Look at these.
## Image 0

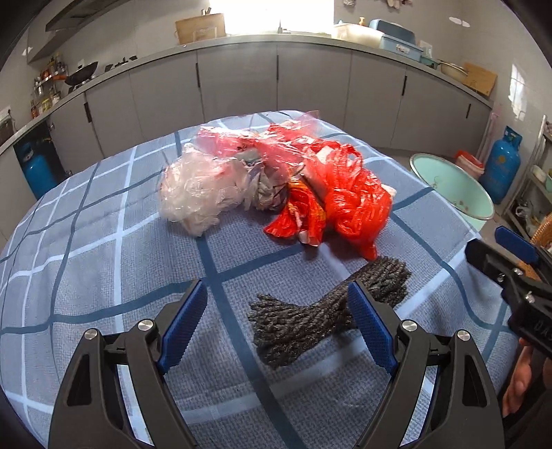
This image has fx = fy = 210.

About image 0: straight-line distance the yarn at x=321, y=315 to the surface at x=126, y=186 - 33.7 cm
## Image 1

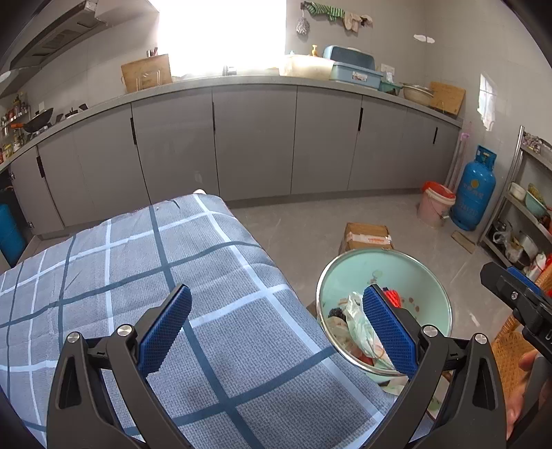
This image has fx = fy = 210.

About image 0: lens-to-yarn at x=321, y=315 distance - 12.7 cm
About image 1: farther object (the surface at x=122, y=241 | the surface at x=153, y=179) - The surface at x=153, y=179
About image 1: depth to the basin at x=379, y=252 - 33.3 cm
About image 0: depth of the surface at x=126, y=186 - 28.0 cm
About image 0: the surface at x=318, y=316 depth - 12.5 cm
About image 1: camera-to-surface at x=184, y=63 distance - 106.0 cm
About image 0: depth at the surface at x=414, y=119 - 115.2 cm
